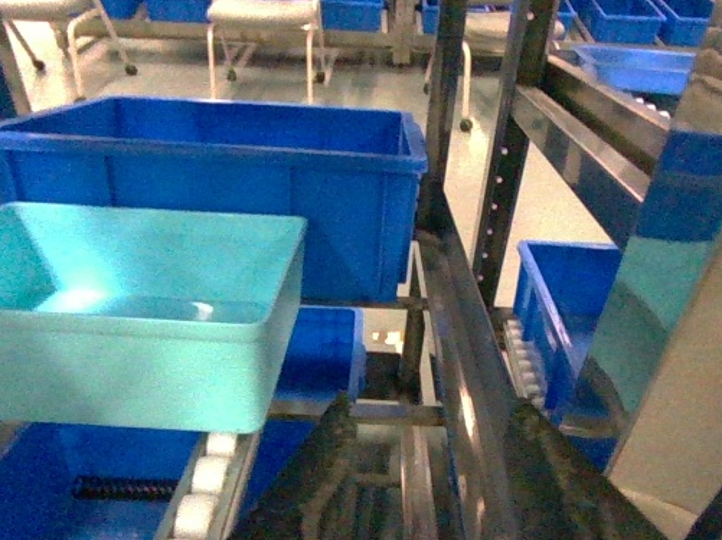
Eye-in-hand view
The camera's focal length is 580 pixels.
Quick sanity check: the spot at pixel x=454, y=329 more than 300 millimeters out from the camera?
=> Yes
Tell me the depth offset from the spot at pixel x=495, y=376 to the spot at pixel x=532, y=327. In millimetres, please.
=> ~605 millimeters
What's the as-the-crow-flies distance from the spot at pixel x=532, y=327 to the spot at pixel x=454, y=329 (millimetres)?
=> ~573 millimeters
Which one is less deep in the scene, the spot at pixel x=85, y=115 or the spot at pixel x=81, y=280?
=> The spot at pixel x=81, y=280
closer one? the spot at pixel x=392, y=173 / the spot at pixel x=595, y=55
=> The spot at pixel x=392, y=173
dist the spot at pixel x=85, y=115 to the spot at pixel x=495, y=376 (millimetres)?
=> ~690 millimeters
